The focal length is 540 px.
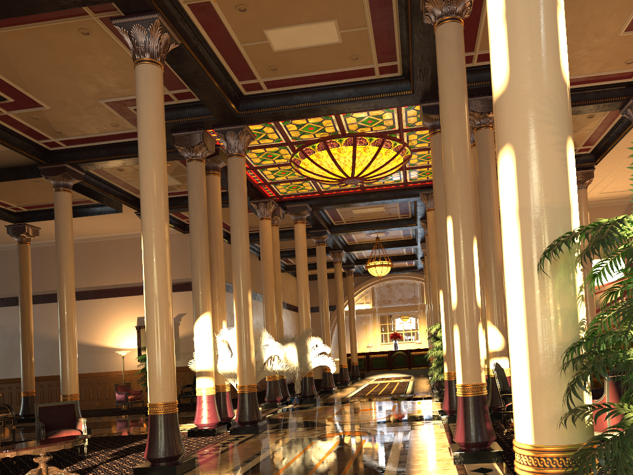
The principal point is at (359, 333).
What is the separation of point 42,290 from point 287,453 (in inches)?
647

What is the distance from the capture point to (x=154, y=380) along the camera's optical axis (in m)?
6.84

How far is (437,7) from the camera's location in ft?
21.5

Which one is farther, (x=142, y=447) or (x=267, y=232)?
(x=267, y=232)

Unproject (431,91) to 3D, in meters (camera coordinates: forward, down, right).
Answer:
(9.47, -4.26, 1.23)

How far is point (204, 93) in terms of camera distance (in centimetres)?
901

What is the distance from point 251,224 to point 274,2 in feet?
39.7

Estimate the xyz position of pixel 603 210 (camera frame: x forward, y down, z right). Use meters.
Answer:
(19.72, -4.50, 8.92)

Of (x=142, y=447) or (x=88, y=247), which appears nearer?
(x=142, y=447)

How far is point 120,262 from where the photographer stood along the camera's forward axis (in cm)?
1953

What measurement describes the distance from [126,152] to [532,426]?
11.6 metres

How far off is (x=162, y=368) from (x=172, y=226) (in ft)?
39.5

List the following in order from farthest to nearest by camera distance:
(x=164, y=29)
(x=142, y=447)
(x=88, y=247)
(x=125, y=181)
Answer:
1. (x=88, y=247)
2. (x=125, y=181)
3. (x=142, y=447)
4. (x=164, y=29)

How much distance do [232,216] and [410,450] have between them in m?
5.84

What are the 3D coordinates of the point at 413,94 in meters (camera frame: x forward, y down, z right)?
(9.58, -4.26, 0.91)

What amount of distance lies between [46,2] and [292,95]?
13.6 feet

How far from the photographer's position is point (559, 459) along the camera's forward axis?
234 cm

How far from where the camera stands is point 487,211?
9.81 metres

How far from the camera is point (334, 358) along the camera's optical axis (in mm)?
32153

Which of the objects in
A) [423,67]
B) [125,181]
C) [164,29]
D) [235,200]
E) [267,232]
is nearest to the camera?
[164,29]

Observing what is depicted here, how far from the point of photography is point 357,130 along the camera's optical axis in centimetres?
1164

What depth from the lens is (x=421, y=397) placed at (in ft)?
50.0

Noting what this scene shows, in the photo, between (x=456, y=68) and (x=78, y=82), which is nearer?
(x=456, y=68)
